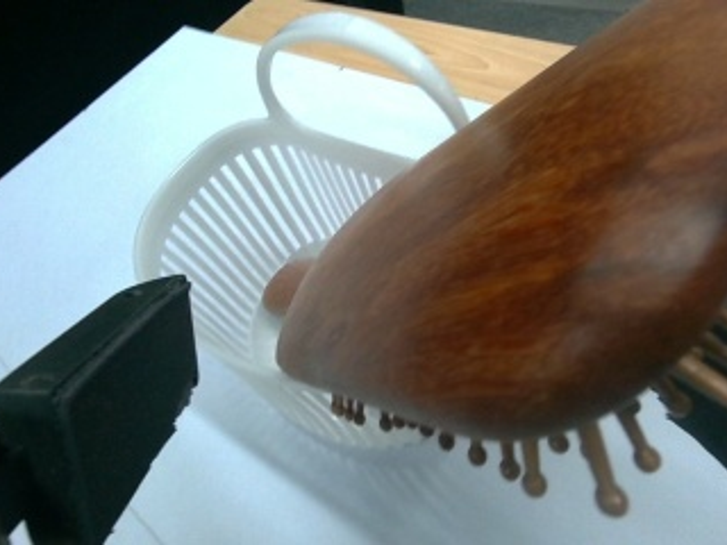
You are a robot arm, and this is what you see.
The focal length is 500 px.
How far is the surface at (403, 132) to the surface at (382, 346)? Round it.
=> 28 cm
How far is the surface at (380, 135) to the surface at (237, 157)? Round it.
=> 14 cm
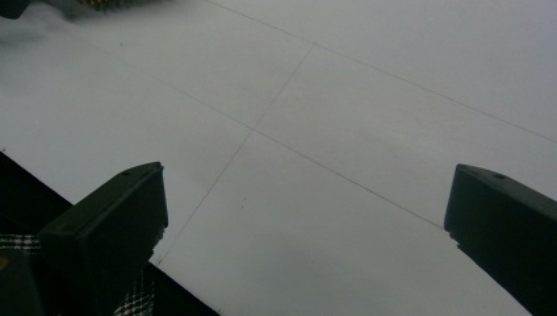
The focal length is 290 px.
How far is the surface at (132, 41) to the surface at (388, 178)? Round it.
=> 24 cm
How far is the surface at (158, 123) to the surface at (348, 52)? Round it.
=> 16 cm
